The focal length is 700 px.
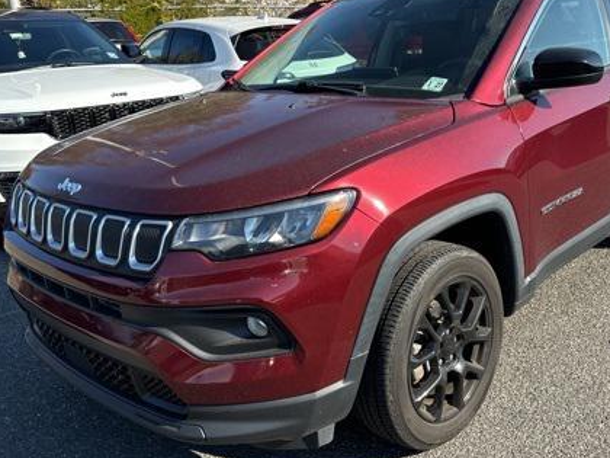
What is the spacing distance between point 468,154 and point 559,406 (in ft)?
3.93

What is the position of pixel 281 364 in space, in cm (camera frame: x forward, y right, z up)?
(222, -7, -42)

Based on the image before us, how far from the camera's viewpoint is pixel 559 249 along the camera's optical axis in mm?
3227

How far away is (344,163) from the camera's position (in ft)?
7.68

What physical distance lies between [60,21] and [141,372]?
5270 mm

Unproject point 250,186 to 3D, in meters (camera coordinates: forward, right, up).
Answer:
(2.29, -0.17, 0.14)

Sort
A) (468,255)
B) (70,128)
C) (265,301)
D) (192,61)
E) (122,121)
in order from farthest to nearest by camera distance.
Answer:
(192,61), (70,128), (122,121), (468,255), (265,301)

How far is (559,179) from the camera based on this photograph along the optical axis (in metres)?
3.07

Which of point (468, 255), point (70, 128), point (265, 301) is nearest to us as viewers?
point (265, 301)

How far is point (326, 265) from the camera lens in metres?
2.19

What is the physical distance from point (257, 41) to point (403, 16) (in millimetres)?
4387

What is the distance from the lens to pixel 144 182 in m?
2.45

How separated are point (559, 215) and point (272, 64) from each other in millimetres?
1754

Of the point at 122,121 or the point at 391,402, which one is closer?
the point at 391,402

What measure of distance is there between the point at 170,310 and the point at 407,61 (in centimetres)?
171

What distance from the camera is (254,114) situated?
301cm

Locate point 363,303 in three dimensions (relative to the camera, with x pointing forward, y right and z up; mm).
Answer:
(2306, 195, -244)

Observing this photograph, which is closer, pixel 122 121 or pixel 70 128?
pixel 122 121

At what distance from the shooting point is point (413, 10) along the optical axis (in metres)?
3.51

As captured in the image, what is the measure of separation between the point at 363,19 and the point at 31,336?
7.34 ft

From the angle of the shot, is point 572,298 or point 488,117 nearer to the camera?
point 488,117

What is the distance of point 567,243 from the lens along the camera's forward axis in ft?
10.8

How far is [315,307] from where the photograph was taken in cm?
221
